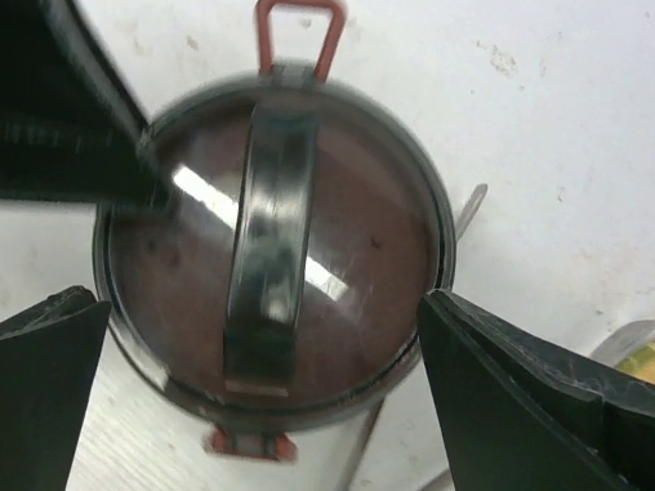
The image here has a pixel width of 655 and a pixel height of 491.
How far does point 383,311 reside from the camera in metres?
0.228

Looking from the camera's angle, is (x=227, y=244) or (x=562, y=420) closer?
(x=562, y=420)

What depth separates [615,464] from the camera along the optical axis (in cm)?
7.1

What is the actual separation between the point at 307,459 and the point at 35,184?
0.266m

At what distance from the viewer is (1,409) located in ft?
0.290

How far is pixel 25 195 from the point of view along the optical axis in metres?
0.174

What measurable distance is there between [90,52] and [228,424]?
0.470ft

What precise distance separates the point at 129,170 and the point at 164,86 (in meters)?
0.252

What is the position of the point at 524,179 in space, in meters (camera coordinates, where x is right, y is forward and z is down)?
(0.146, 0.434, -0.050)

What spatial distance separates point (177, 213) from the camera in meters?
0.222

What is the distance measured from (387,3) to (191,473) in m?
0.387

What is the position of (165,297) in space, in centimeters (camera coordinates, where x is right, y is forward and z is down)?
(-6.4, 21.7, 2.0)

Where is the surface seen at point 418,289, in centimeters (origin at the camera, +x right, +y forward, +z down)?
(3.6, 23.3, 1.8)

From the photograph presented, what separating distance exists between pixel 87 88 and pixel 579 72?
409mm

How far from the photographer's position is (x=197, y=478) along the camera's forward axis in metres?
0.361

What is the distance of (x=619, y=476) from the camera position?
0.070 metres

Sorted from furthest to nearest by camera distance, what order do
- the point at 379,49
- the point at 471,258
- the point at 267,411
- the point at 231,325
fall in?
the point at 379,49, the point at 471,258, the point at 267,411, the point at 231,325

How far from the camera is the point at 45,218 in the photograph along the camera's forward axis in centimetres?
38.9

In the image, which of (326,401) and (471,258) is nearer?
(326,401)

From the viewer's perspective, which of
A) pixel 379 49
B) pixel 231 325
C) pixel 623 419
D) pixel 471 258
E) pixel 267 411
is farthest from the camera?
pixel 379 49

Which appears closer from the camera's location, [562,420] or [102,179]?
[562,420]

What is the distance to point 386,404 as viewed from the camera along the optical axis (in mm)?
385

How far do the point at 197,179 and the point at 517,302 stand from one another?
0.272 m
